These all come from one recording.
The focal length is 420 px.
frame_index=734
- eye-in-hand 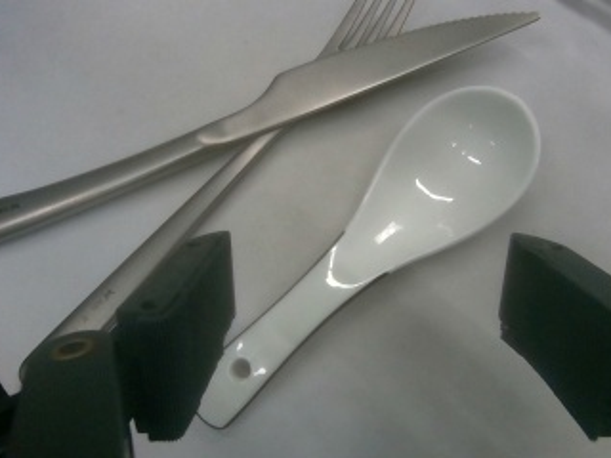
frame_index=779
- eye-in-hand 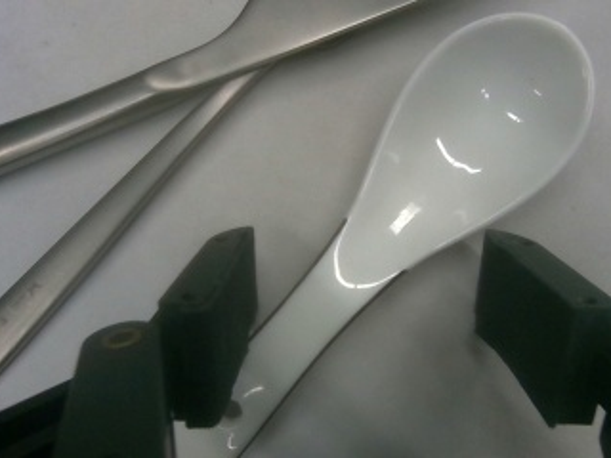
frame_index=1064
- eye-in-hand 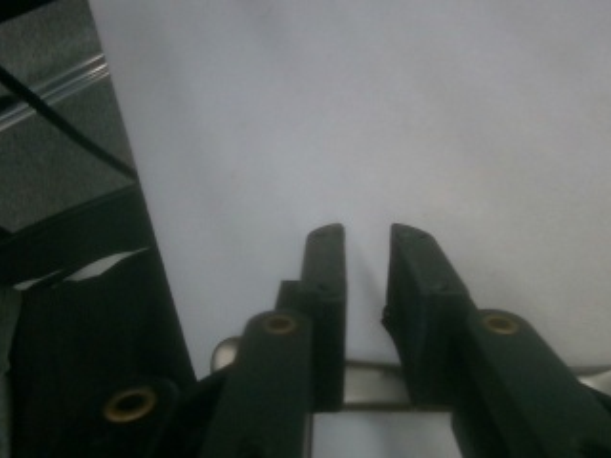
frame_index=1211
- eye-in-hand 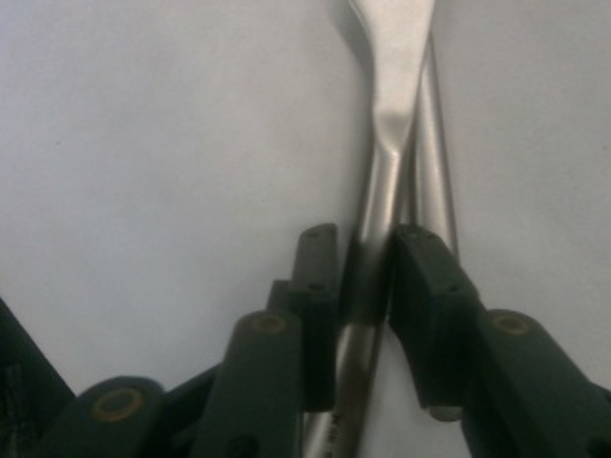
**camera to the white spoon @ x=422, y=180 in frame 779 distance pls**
roughly 100 millimeters

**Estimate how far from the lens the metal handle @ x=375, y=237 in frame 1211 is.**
roughly 87 millimeters

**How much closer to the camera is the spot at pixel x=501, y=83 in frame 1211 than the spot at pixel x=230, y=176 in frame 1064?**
52 millimeters

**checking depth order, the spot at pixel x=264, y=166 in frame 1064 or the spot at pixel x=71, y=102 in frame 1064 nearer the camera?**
the spot at pixel x=264, y=166 in frame 1064

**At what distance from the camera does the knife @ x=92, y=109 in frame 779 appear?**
roughly 115 millimeters

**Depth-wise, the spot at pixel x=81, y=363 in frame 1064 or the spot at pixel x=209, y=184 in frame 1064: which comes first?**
the spot at pixel x=209, y=184 in frame 1064

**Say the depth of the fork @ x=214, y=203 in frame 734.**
roughly 147 millimeters

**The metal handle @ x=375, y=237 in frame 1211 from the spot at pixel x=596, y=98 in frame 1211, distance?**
roughly 73 millimeters

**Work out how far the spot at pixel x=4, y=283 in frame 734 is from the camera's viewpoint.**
roughly 147 millimeters

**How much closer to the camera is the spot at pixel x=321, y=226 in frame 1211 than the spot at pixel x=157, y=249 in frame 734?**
38 millimeters

